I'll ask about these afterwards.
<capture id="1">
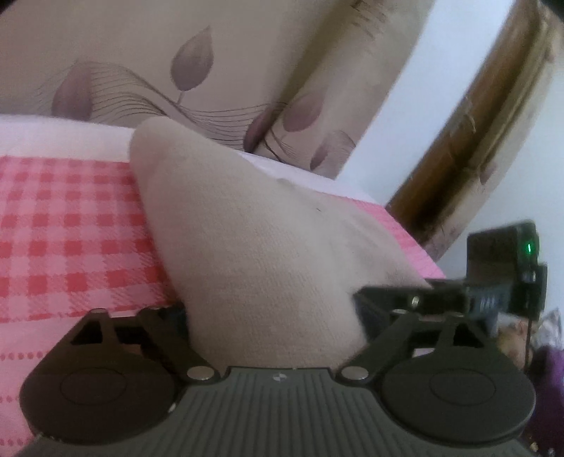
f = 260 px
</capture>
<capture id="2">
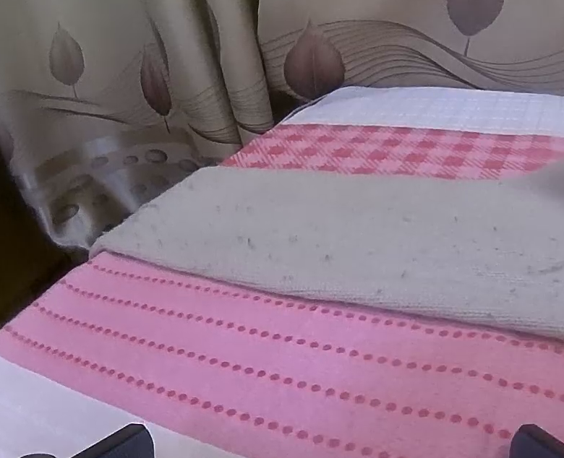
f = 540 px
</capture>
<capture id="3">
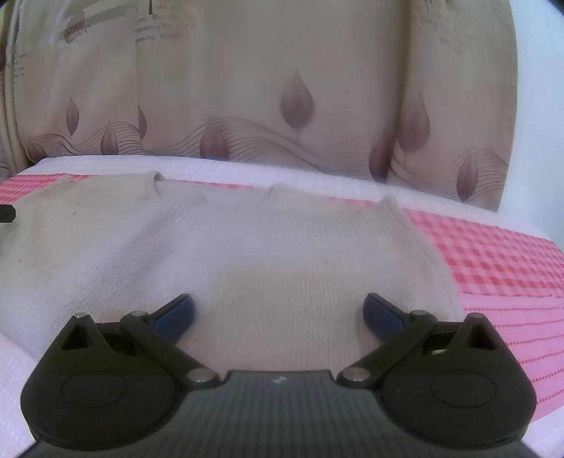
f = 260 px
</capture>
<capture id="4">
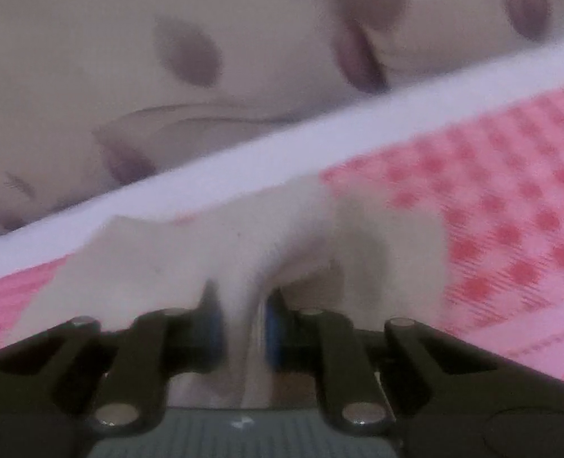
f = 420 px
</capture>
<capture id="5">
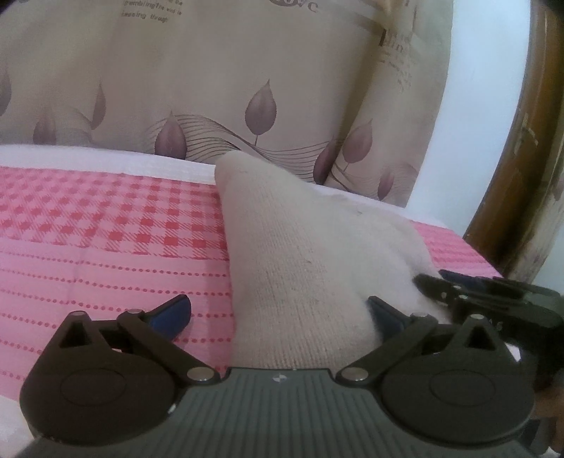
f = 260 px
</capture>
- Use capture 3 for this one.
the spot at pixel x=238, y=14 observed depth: 294 mm.
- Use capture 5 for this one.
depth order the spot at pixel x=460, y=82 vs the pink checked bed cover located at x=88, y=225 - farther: The spot at pixel x=460, y=82.
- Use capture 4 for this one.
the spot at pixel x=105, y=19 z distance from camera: 331 mm.
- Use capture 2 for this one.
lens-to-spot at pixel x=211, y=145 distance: 568 mm.
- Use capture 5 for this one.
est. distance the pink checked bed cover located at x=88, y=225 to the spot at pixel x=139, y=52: 271 mm.
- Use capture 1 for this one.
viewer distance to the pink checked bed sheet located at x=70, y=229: 129 mm.
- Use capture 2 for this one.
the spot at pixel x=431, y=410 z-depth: 160 mm.
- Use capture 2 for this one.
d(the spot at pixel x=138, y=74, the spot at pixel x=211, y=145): 202 mm.
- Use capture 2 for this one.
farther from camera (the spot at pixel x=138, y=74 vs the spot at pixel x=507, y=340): The spot at pixel x=138, y=74.
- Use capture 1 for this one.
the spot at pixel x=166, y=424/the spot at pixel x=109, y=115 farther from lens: The spot at pixel x=109, y=115.
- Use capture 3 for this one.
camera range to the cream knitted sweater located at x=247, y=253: 195 mm.
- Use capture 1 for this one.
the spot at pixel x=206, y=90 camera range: 303 mm.
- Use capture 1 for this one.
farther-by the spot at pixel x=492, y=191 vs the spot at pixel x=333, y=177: 536 mm.
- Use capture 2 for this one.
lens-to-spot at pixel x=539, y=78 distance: 430 mm.
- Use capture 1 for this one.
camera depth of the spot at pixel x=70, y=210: 138 mm.
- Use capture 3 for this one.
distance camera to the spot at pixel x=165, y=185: 295 mm.
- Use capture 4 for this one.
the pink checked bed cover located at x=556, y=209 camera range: 205 mm.
